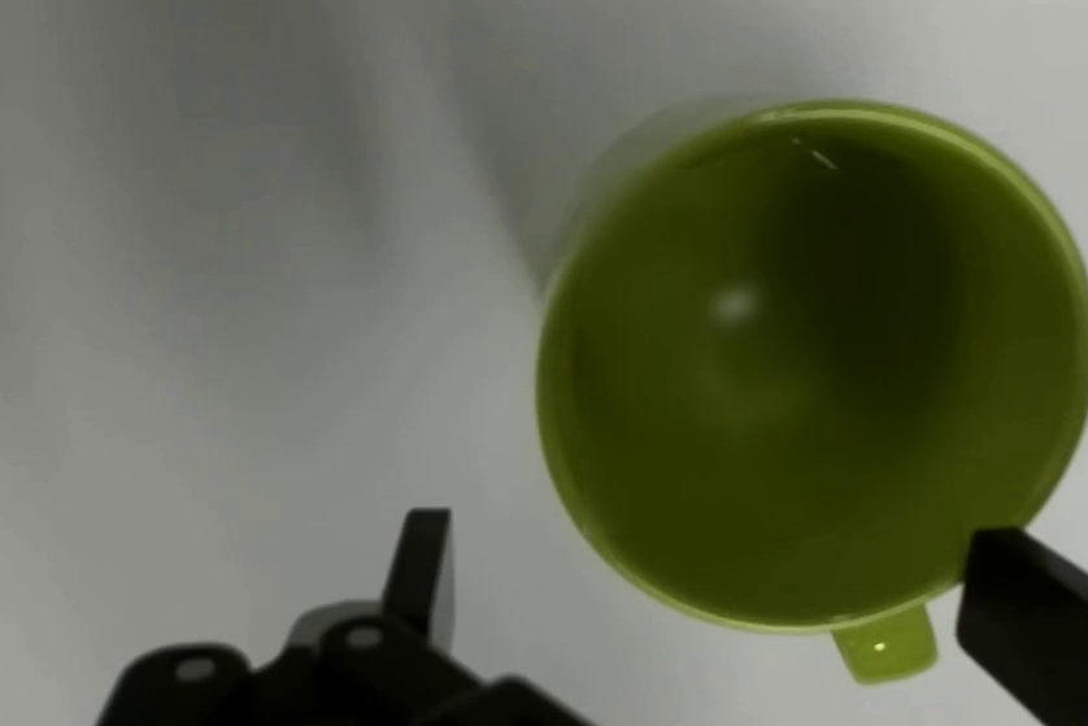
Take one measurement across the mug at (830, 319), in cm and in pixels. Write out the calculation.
Actual size ≈ 8.8 cm
Edge pixels: (711, 620), (913, 112)
Size in pixels = √((913 − 711)² + (620 − 112)²) = 547 px
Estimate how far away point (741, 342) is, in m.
0.239
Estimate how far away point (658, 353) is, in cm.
23.9
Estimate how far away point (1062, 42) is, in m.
0.214
